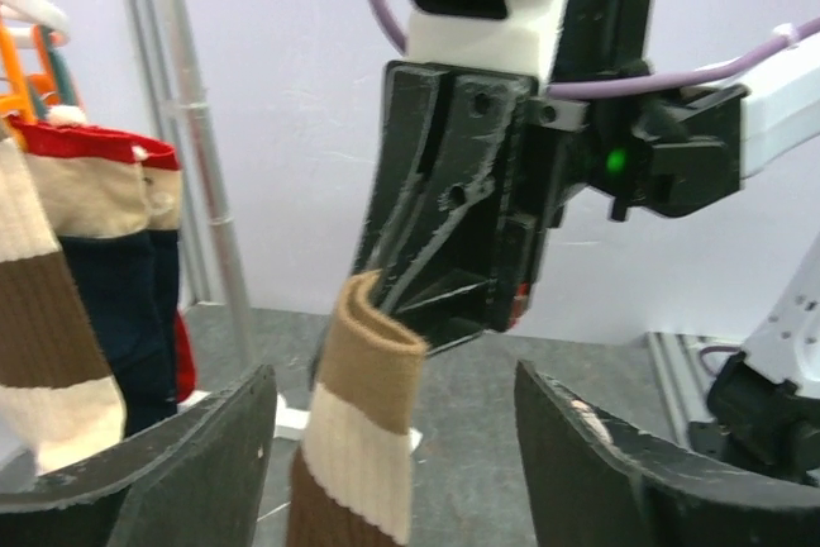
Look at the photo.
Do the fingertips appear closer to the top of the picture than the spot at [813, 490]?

Yes.

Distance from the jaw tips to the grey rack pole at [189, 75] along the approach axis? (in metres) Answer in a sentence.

The forward offset of the grey rack pole at [189, 75] from the gripper's fingertips along the tool axis is 0.339 m.

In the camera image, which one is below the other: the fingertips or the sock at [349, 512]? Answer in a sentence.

The sock at [349, 512] appears below the fingertips in the camera image.

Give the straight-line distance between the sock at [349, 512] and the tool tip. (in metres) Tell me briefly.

Distance from the fingertips to the sock at [349, 512]: 0.056 m.

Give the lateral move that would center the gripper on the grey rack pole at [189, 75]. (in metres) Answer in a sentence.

The left-right offset of the grey rack pole at [189, 75] with respect to the end effector is 0.165 m left.

